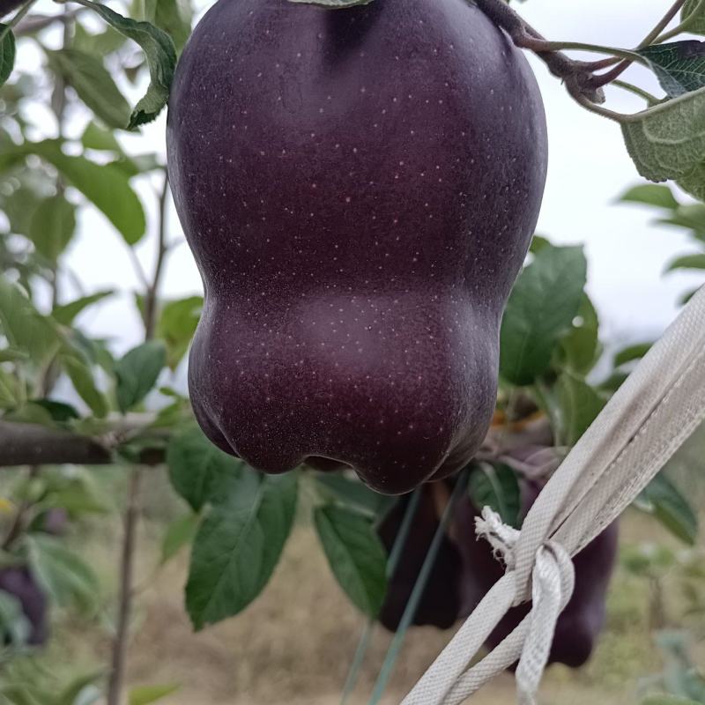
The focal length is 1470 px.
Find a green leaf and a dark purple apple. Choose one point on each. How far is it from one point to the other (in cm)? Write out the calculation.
Green leaf: at (239, 546), depth ≈ 47.4 cm
Dark purple apple: at (582, 600), depth ≈ 51.6 cm
Gap across the image ≈ 12.0 cm
Depth gap = 51.6 − 47.4 = 4.2 cm
Straight-line distance = √(gap across the image² + depth gap²) = √(12.0² + 4.2²) = 12.7 cm
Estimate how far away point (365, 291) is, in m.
0.345
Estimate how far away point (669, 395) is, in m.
0.322
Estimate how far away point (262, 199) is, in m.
0.338
